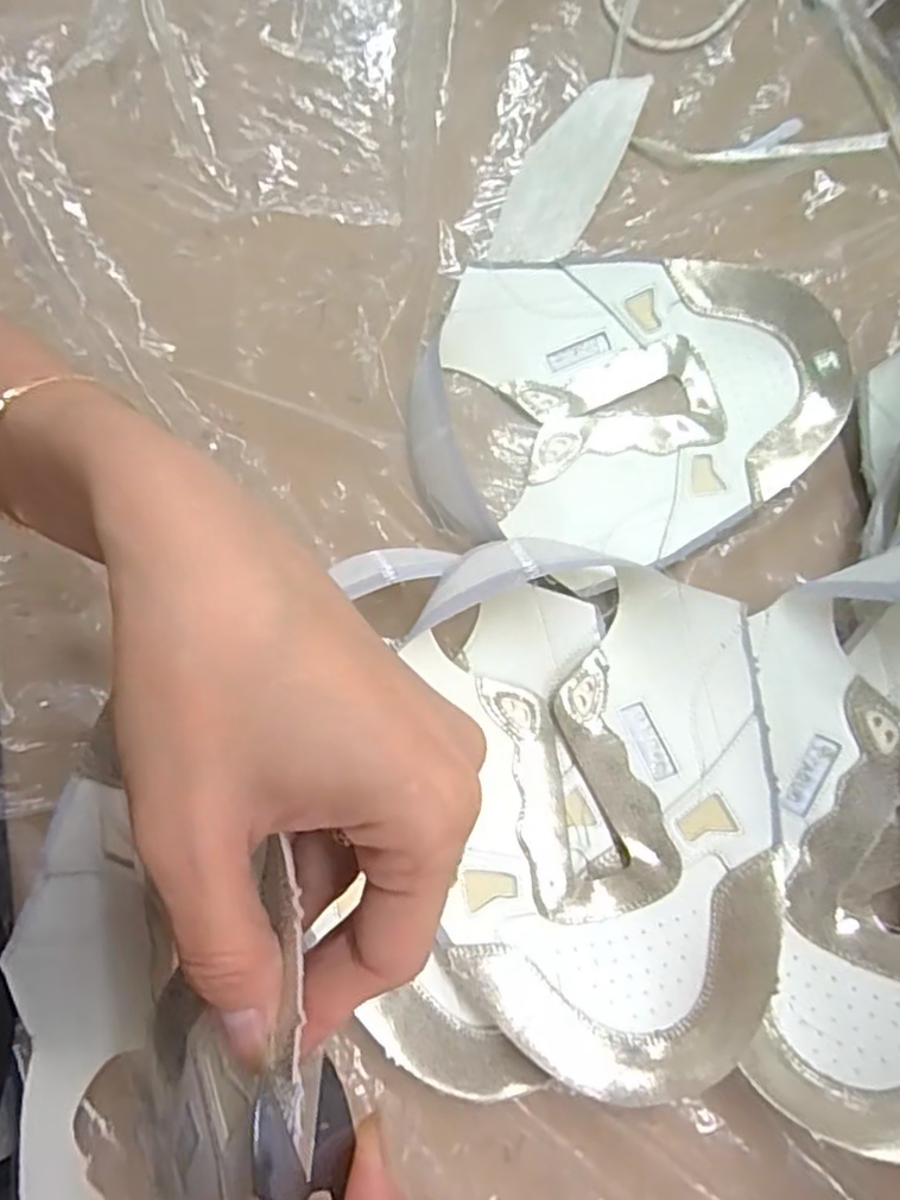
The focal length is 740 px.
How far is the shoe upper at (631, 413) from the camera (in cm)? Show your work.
Opposite edges: (408, 410), (852, 410)
Real span ≈ 22.3 cm
Apparent span = 852 - 408 = 444 px
Distance = focal length × real span / apparent span = 740 × 22.3 / 444 = 37.2 cm
